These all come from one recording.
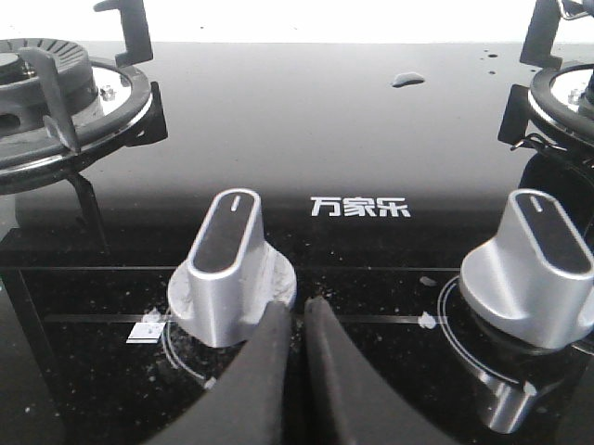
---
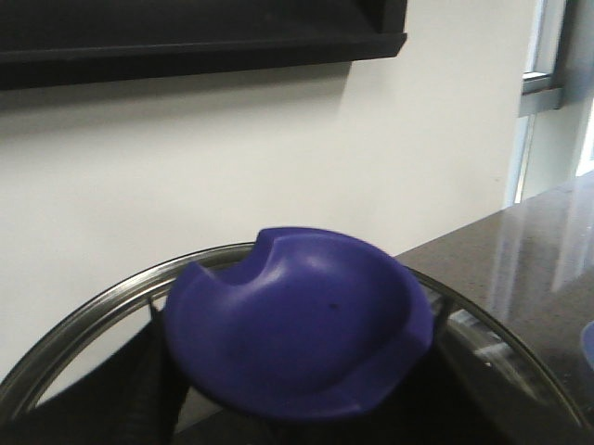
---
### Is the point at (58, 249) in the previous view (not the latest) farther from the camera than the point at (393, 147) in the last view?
No.

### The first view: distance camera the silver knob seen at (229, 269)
5 inches.

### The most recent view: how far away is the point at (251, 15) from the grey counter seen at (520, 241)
22 inches.

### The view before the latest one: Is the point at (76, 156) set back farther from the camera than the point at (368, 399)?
Yes.

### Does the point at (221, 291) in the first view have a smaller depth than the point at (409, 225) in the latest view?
Yes.

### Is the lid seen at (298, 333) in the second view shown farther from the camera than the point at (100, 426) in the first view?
No.

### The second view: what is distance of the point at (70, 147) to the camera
15 inches.

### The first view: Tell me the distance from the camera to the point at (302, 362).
4 inches.

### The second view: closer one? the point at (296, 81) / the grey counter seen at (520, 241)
The point at (296, 81).

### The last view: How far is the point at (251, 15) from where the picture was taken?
15 inches.

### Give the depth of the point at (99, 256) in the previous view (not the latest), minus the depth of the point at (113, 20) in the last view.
-5 inches.

